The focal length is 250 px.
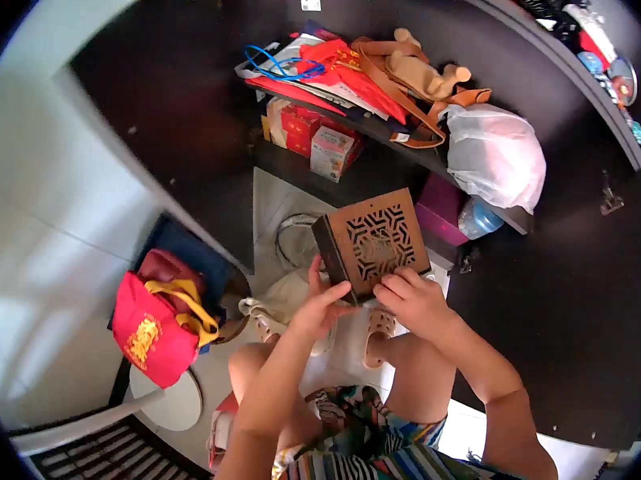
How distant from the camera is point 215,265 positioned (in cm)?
54.1

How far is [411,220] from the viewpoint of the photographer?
1.141 feet

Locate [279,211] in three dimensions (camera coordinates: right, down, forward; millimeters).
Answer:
(-153, -104, 899)

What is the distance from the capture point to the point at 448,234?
835 mm

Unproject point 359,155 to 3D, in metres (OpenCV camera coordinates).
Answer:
(0.148, -0.323, 0.891)

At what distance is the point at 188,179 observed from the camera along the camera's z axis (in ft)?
3.913

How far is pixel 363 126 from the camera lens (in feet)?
1.638

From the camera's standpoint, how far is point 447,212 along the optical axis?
76.9cm

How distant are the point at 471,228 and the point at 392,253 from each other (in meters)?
0.552

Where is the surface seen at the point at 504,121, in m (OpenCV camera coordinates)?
(0.372, -0.244, 0.354)

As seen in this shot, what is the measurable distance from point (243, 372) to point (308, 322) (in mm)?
140

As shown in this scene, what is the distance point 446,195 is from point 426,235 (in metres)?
0.166

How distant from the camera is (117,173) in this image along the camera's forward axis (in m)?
0.532

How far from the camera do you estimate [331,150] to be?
0.733 metres

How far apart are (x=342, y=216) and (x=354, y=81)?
1.125 ft

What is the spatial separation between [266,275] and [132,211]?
49.2 cm

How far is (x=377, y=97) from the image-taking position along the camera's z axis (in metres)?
0.458
